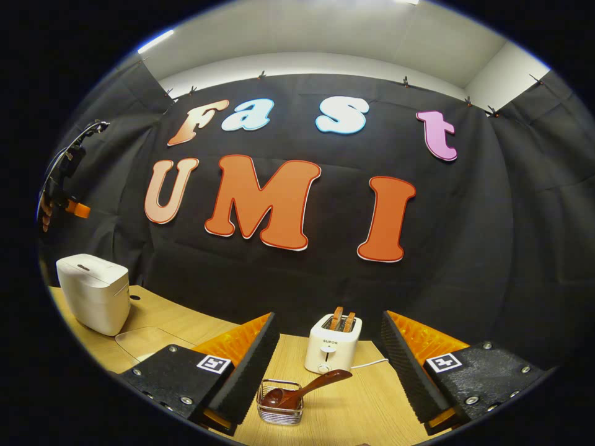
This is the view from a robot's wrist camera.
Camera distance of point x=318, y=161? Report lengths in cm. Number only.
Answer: 62.2
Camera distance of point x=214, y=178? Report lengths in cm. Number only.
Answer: 65.4
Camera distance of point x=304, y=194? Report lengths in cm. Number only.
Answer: 61.0
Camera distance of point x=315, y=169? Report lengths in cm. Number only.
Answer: 61.5
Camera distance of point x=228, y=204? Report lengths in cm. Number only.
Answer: 63.2
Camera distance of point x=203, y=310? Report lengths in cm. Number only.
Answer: 65.4
